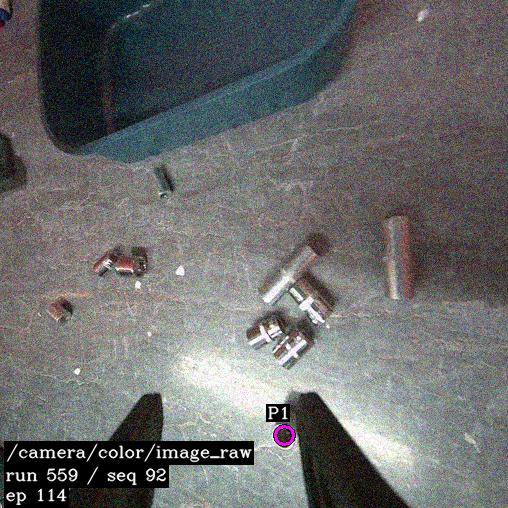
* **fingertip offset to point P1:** 39 mm right, then 105 mm down, then 59 mm forward
